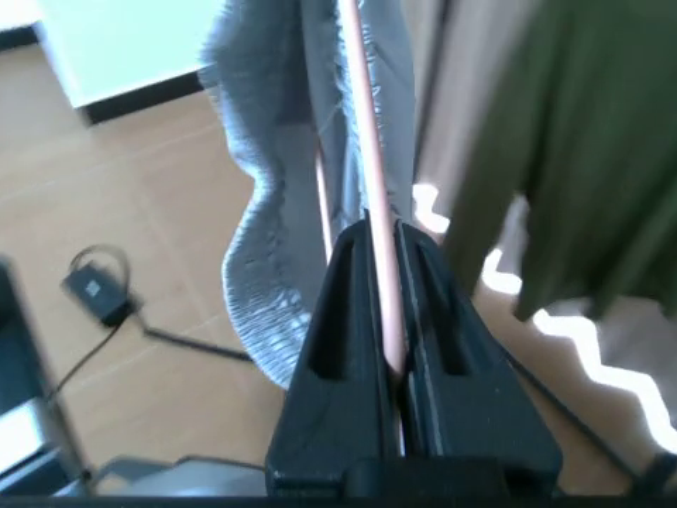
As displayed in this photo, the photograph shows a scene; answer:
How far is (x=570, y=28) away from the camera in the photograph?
0.485m

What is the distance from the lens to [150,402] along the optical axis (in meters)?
1.107

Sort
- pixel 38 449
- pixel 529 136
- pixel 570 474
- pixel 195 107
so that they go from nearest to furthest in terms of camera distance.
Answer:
pixel 38 449 → pixel 529 136 → pixel 570 474 → pixel 195 107

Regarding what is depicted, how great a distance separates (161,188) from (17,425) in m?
1.258

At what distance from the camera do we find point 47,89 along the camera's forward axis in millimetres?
1978

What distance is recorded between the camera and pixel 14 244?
4.762 feet

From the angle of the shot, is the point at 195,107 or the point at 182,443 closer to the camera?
the point at 182,443

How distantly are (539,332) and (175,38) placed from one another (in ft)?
5.874

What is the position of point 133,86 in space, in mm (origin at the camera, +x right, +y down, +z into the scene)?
(-868, -709, 1950)

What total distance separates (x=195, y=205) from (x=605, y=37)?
4.178 feet

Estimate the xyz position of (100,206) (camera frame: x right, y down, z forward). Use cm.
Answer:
(-78.9, -15.8, 153.7)

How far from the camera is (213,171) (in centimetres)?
159.4

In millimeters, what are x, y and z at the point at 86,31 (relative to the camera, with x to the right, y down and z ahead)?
(-967, -856, 1767)

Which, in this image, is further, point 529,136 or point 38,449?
point 529,136

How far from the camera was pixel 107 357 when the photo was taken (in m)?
1.186

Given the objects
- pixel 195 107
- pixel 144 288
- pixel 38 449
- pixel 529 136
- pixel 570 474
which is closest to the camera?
pixel 38 449

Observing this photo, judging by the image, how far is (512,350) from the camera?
1.081m

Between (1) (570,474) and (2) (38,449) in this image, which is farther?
(1) (570,474)

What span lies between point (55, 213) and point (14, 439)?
4.382ft

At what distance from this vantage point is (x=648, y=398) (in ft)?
3.220

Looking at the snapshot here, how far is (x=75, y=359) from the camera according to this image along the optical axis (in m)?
1.194

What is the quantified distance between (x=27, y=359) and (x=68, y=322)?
91.6 centimetres

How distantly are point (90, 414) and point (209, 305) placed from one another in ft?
1.243
